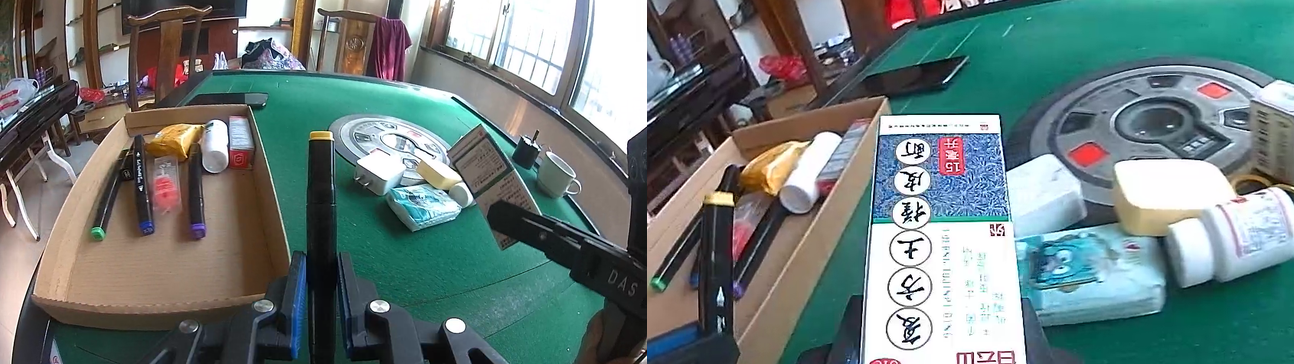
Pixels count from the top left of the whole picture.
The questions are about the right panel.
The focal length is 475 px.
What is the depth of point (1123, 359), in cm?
18.2
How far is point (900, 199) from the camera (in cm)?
11.1
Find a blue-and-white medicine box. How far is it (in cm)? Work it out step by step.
Pixel: (944, 251)
Endpoints: (865, 263), (1015, 252)
Size in pixels = sqrt((1015 - 865)**2 + (263 - 252)**2) = 150 px
Actual size ~ 3.3 cm
Depth = focal length * actual size / size in pixels = 475 * 3.3 / 150 = 10.4 cm
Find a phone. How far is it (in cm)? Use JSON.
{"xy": [916, 74], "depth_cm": 55.1}
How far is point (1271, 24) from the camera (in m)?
0.371
